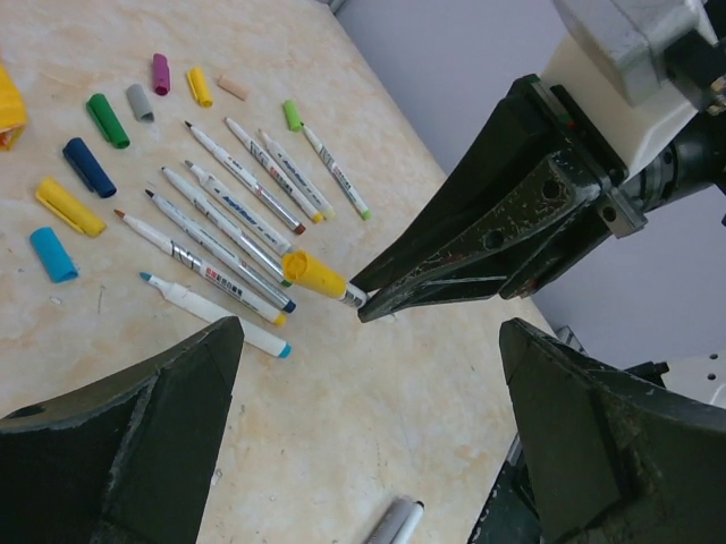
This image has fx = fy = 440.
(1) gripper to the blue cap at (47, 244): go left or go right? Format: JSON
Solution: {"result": "left"}
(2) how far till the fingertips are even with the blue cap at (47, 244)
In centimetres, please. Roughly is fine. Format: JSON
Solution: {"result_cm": 8}
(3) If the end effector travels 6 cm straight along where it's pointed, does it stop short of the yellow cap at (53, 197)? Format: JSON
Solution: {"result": true}
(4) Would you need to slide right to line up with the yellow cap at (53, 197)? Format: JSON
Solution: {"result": false}
